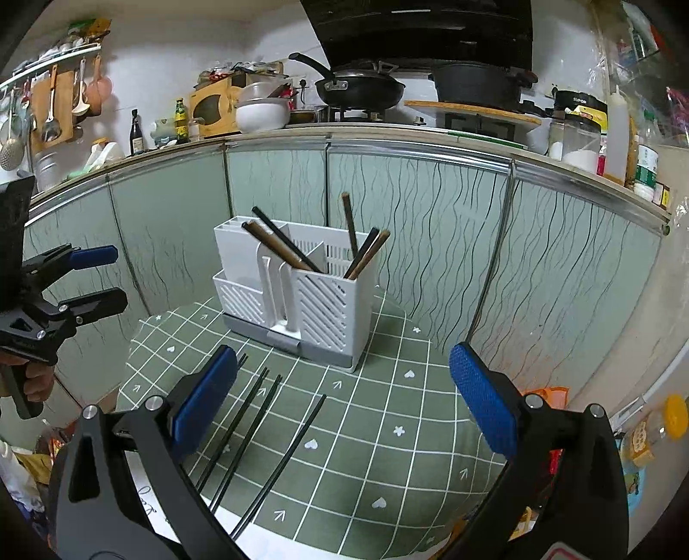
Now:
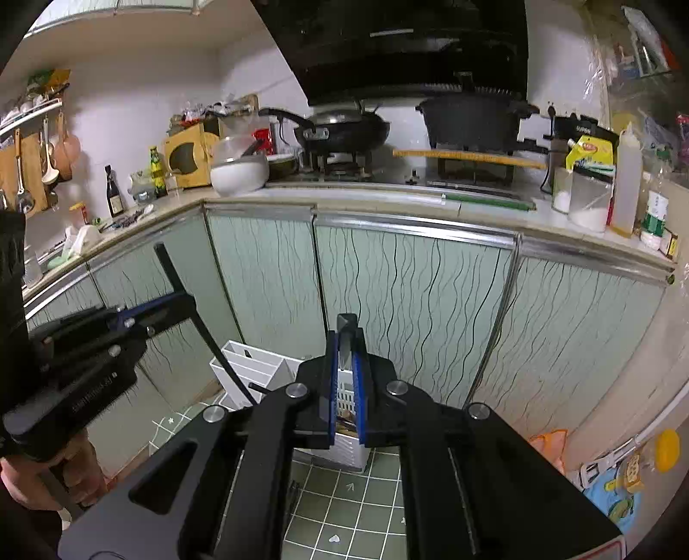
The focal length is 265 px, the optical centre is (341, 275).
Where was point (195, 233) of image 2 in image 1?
[212, 166]
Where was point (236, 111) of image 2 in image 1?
[263, 70]
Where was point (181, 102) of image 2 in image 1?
[211, 62]
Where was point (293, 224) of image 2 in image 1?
[308, 153]
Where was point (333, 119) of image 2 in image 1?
[352, 74]
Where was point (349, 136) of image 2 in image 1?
[366, 88]
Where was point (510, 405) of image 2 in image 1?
[509, 354]
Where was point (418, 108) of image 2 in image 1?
[430, 76]
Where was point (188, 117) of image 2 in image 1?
[217, 72]
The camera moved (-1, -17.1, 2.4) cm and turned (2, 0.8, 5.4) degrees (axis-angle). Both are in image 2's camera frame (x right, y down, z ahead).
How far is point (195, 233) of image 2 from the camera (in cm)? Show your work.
Match in image 1: (212, 166)
Lens distortion: too large to triangulate
Estimated depth ≈ 79.4 cm
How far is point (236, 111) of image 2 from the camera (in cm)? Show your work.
Match in image 1: (263, 70)
Lens distortion: too large to triangulate
Estimated depth ≈ 89.8 cm
